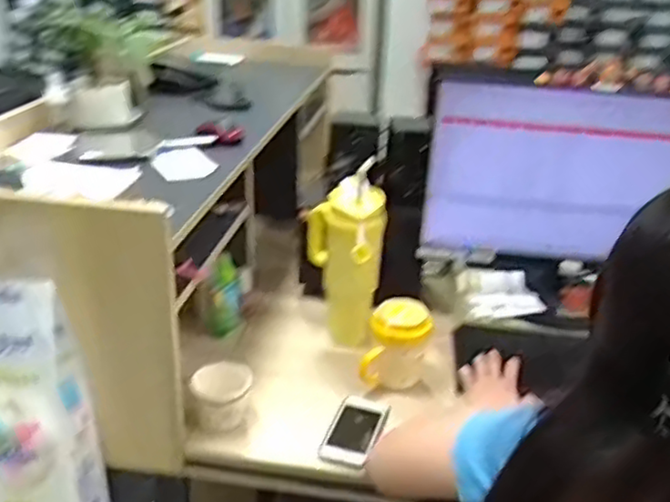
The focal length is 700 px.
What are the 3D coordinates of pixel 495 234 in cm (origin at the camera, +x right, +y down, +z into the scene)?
(30.1, -3.2, 130.8)

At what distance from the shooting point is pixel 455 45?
265.4 cm

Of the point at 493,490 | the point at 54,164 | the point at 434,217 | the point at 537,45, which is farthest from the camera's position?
the point at 537,45

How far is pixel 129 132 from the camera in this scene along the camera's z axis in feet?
4.154

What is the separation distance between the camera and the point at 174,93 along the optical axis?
145.9 cm

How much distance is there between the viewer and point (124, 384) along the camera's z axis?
943mm

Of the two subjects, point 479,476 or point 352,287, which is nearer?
point 479,476

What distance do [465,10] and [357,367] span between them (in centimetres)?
180.8

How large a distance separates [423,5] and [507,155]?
1.665 metres

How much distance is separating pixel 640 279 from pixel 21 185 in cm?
77.2

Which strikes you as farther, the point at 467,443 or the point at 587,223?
the point at 587,223

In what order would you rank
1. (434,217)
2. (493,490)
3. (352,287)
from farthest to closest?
(434,217) > (352,287) > (493,490)

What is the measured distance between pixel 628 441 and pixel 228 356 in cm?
78.1

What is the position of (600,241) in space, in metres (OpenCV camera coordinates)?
(0.459, -0.017, 1.203)

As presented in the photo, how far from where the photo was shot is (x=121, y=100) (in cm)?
124.4

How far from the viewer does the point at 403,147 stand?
1.184 meters

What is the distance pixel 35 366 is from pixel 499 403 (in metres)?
0.661

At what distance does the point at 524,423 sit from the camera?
634mm

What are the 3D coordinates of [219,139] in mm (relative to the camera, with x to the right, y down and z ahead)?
(-190, -185, 1165)

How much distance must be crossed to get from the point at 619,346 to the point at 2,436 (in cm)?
73.2

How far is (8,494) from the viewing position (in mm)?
915

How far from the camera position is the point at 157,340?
0.906m

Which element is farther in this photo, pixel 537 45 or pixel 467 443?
pixel 537 45
